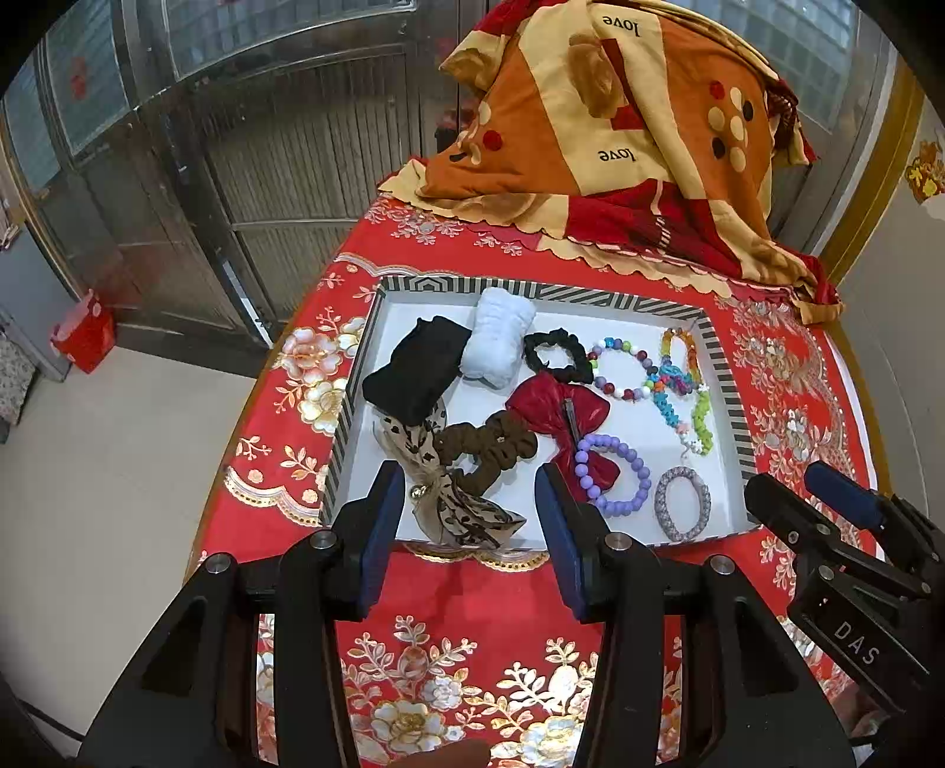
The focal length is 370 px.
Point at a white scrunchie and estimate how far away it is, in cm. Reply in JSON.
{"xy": [498, 337], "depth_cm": 28.1}
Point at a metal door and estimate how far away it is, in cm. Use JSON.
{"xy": [266, 148], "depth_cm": 63.2}
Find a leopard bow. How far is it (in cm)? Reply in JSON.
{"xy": [455, 508], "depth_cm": 21.7}
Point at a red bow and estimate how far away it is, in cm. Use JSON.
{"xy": [559, 408], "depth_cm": 27.4}
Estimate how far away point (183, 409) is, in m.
1.177
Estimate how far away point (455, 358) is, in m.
0.281
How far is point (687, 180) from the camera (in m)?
0.381
